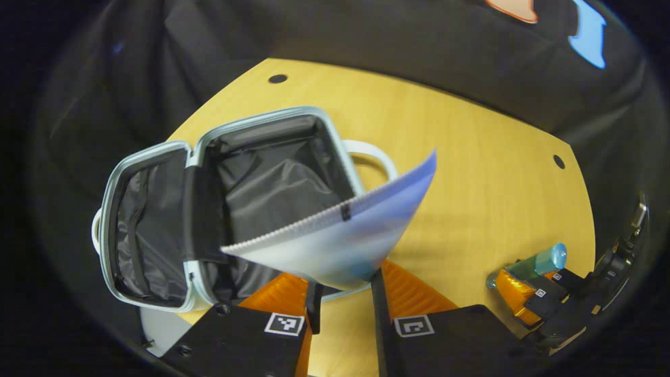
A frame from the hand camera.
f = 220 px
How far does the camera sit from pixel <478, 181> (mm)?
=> About 343 millimeters.
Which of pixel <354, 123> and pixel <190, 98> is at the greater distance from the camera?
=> Pixel <190, 98>.
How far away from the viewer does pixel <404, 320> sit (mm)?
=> About 67 millimeters.
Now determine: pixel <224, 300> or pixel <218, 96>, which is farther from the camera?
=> Pixel <218, 96>.
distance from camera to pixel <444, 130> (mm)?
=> About 404 millimeters.
